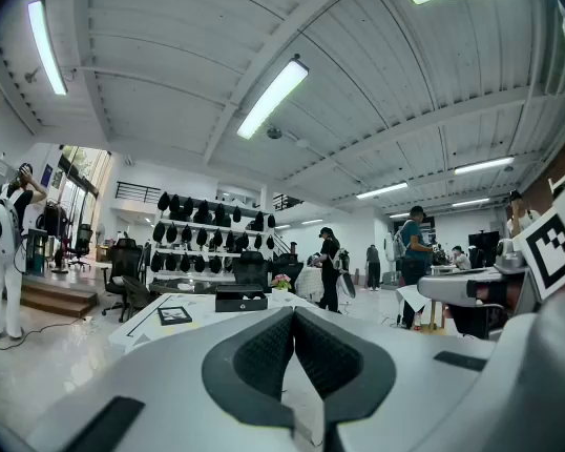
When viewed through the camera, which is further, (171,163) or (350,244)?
(350,244)

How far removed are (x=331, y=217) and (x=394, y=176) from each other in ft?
8.79

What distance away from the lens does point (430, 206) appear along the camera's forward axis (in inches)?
166.02

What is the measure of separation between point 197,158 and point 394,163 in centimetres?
393.5

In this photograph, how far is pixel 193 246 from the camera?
230.0cm

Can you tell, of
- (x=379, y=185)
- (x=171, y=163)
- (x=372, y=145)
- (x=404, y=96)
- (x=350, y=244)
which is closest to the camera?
(x=404, y=96)

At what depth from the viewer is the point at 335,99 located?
1.57m

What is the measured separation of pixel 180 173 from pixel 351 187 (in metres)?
6.92

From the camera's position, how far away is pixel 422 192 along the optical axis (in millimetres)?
3622

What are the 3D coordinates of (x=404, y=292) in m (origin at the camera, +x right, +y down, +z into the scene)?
(1.199, 0.662, 1.248)

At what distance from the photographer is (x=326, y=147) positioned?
2.54 m

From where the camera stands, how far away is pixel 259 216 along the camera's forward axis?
9.385ft

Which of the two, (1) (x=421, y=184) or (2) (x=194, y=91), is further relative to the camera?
(1) (x=421, y=184)

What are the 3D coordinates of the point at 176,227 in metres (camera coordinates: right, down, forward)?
(-1.564, 0.020, 2.134)

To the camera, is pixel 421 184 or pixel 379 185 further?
pixel 379 185

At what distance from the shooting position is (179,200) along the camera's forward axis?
212.8 centimetres

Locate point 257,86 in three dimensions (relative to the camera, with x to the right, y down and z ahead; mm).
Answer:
(-302, -1600, 1483)

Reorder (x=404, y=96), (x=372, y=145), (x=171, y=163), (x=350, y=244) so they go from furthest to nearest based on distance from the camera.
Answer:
(x=350, y=244)
(x=171, y=163)
(x=372, y=145)
(x=404, y=96)

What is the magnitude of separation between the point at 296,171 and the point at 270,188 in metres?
0.73

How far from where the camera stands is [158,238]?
1.87m

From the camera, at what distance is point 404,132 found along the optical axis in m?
1.67

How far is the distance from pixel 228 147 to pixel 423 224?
644.9 cm

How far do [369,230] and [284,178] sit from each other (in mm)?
3098
